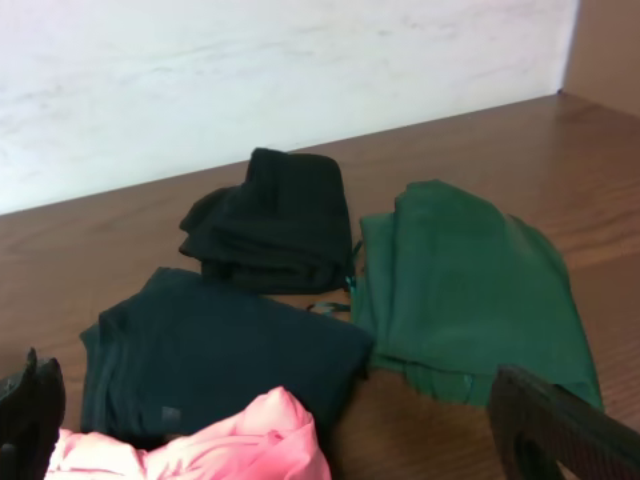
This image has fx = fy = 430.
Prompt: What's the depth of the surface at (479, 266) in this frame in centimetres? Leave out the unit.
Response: 28.7

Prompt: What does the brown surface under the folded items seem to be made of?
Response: It seems to be made of wood or a wood-look material.

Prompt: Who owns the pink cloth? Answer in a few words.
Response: Can't tell from the photo.

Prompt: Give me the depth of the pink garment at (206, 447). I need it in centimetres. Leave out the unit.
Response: 20.6

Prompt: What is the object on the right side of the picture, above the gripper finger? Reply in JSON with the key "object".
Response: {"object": "folded green cloth or garment"}

